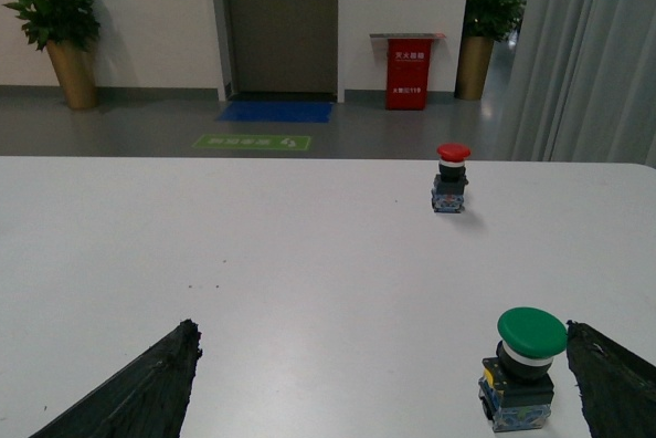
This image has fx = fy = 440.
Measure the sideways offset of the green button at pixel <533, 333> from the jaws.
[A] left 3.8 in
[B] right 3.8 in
[B] right 3.8 in
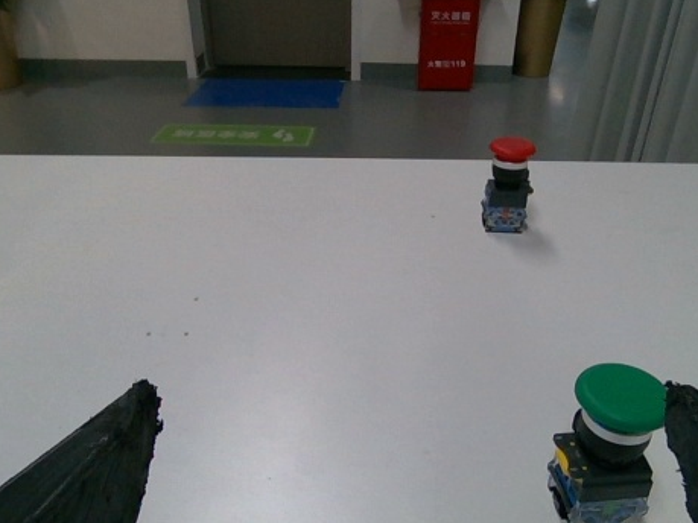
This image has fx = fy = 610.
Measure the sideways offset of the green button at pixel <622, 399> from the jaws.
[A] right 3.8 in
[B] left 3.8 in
[A] right 3.8 in
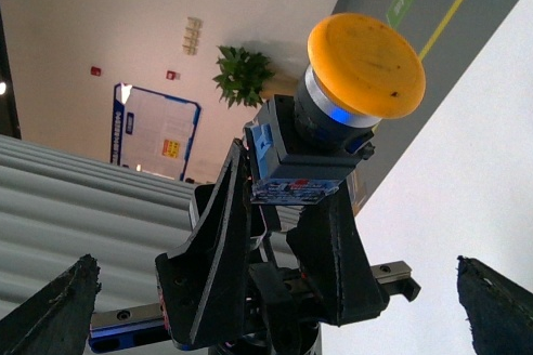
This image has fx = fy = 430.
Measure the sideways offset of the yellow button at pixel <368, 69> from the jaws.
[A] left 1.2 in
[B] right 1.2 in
[B] right 1.2 in
